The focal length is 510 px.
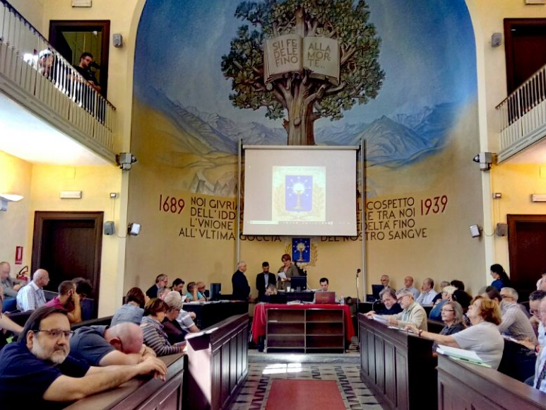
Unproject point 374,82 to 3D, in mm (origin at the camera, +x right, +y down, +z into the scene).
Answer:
(2281, -2765, 11374)

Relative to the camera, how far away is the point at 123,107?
8737 mm

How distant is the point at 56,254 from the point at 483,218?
7.41 meters

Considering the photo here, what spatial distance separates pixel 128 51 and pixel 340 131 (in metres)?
5.00

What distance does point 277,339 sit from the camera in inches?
317

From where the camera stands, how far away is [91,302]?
22.1ft

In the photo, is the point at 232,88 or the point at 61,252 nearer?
the point at 61,252

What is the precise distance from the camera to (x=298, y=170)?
1096cm

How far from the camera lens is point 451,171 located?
956 centimetres

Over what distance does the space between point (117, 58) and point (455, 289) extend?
6.68 meters

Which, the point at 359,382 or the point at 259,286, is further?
the point at 259,286

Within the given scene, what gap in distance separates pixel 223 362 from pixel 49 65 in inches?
182

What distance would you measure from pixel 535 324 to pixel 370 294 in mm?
6009

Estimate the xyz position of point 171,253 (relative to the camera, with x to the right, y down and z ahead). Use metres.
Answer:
(-2.01, 0.96, 10.10)

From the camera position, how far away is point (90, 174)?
8.81 m

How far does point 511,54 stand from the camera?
8.55m

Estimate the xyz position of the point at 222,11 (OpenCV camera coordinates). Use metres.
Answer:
(-1.11, -4.24, 11.17)

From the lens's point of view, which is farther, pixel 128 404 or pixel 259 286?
pixel 259 286

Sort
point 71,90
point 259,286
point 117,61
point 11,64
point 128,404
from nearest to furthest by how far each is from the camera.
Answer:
point 128,404
point 11,64
point 71,90
point 117,61
point 259,286

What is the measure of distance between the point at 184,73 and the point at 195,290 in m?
4.65

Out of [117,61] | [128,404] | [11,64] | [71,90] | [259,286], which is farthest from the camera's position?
[259,286]

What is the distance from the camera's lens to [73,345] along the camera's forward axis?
9.07 ft

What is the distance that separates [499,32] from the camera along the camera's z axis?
28.2 ft
